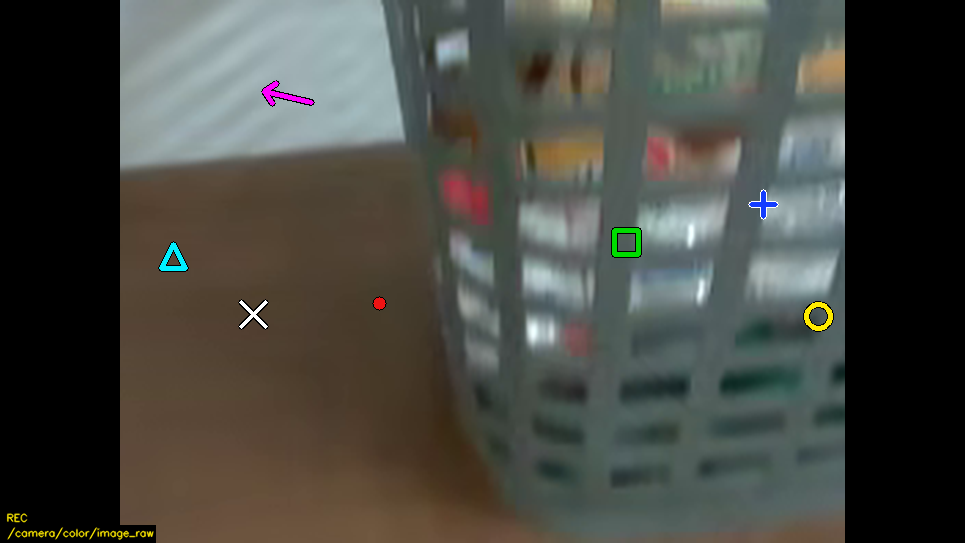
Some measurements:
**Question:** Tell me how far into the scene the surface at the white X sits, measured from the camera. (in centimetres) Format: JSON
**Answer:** {"value_cm": 47.2}

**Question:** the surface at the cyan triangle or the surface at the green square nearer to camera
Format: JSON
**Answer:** {"value": "surface at the green square"}

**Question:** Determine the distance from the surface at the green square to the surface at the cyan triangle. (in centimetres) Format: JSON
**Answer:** {"value_cm": 35.1}

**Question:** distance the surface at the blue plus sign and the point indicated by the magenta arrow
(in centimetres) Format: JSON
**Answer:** {"value_cm": 42.6}

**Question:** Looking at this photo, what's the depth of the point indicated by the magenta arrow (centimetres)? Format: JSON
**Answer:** {"value_cm": 58.9}

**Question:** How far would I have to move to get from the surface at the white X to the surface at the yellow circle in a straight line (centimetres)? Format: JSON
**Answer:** {"value_cm": 29.8}

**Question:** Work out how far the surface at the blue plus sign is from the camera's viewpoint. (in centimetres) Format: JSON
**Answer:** {"value_cm": 23.9}

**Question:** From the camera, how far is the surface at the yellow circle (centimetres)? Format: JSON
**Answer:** {"value_cm": 27.4}

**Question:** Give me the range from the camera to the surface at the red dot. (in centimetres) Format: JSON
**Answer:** {"value_cm": 47.7}

